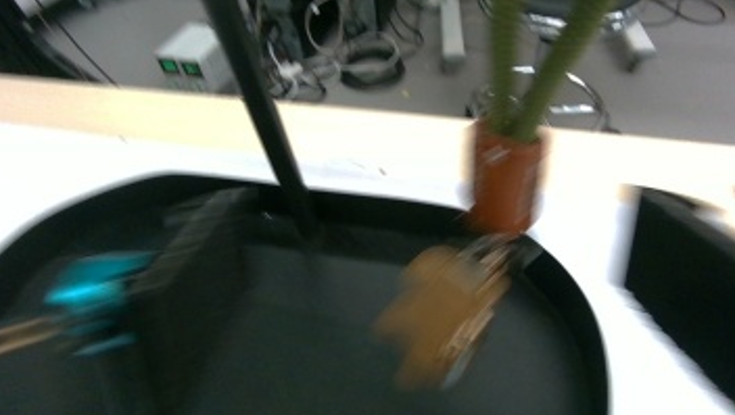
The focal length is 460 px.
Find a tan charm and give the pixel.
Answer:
(445,309)

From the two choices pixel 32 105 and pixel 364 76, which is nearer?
pixel 32 105

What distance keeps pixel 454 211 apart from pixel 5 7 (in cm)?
139.1

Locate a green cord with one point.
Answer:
(583, 26)

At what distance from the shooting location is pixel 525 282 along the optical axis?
0.228 m

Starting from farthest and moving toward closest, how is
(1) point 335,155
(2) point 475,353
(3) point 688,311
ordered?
(1) point 335,155 > (2) point 475,353 > (3) point 688,311

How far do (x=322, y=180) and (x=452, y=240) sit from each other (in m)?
0.104

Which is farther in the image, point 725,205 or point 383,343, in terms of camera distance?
point 725,205

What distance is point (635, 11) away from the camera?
33.85 inches

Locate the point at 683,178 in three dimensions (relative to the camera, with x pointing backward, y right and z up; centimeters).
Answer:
(-28.8, 20.8, 1.9)

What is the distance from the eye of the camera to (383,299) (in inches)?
9.24

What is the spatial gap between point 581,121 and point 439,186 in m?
1.214

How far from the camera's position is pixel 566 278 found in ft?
0.661

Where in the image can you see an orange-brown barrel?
[506, 180]

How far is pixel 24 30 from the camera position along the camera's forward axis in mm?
1207

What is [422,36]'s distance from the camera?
1821mm

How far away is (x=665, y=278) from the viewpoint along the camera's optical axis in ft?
0.254

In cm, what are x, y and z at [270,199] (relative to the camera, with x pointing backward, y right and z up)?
(-26.6, -5.6, 0.5)

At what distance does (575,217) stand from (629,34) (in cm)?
163.8

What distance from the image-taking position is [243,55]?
0.521 ft
